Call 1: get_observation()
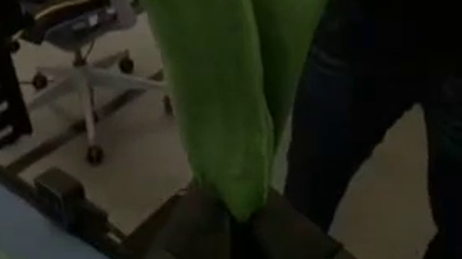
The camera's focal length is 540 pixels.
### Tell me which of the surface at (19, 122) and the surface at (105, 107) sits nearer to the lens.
surface at (19, 122)

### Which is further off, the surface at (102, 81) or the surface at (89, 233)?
surface at (102, 81)

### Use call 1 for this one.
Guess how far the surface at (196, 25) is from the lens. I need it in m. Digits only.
0.09

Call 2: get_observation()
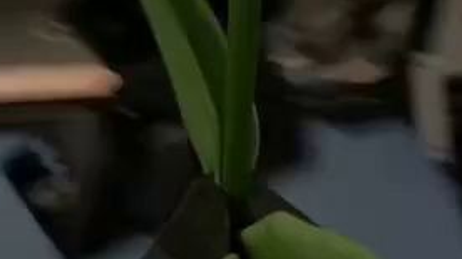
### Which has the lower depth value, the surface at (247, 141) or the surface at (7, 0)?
surface at (247, 141)

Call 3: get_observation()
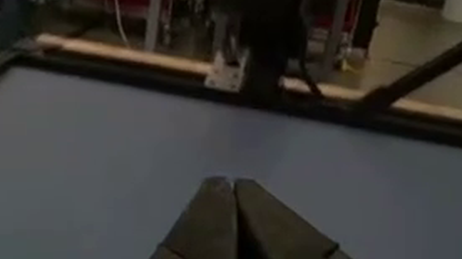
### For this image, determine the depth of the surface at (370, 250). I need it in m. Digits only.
0.49

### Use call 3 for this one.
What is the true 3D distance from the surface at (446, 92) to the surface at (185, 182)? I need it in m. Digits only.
3.79

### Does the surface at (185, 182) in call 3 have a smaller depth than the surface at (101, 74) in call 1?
yes

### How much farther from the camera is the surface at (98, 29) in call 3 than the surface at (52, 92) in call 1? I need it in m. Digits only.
1.65

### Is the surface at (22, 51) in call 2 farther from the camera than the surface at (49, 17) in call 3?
no

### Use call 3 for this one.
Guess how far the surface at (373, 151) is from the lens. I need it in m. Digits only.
0.71

